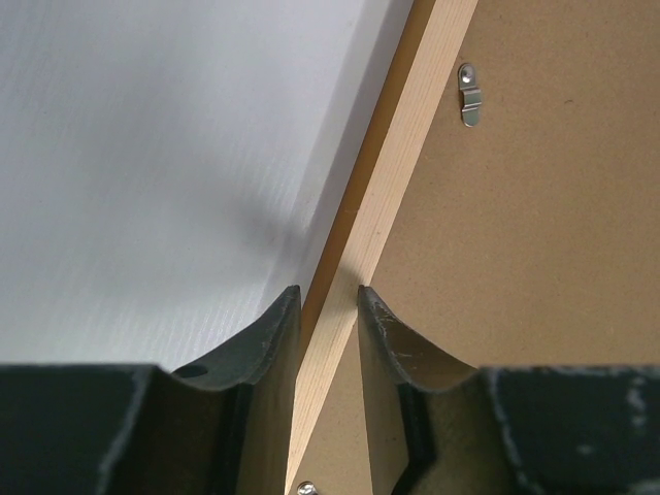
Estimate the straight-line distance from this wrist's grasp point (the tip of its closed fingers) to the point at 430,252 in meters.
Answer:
0.050

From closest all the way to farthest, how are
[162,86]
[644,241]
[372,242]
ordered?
[162,86]
[372,242]
[644,241]

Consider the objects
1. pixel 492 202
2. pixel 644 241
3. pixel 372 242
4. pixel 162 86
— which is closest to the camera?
pixel 162 86

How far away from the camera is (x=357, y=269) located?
14.9 cm

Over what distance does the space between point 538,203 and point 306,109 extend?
11.4 cm

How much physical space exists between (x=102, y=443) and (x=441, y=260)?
0.157 meters

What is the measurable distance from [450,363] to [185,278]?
98 mm

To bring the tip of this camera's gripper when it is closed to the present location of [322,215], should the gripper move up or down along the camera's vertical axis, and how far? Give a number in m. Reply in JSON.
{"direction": "up", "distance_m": 0.029}

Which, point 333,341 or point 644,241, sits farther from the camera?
point 644,241

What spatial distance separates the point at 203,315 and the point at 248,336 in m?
0.056

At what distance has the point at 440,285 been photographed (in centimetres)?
17.6

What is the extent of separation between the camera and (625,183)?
7.64 inches

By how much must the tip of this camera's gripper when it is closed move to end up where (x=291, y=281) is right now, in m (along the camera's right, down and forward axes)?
(-0.014, -0.003, 0.005)

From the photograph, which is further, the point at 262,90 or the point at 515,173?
the point at 515,173

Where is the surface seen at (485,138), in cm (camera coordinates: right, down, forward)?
(6.3, -4.3, 16.6)

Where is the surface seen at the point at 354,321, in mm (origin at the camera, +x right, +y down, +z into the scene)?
(8, 30, 153)

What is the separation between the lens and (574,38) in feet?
0.547

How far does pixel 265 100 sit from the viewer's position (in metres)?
0.137

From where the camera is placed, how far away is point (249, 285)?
149 mm

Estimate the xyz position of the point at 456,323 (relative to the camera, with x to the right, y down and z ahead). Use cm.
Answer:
(5.6, 3.6, 18.3)

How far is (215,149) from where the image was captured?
13.5cm

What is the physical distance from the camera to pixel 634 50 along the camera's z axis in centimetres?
17.7

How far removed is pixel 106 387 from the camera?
3.3cm

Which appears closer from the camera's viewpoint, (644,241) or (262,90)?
(262,90)

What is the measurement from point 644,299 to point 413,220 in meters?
0.150

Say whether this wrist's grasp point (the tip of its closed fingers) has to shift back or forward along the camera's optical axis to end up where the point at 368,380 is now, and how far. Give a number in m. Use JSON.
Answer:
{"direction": "back", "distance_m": 0.044}

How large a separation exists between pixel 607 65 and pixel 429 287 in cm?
12.4
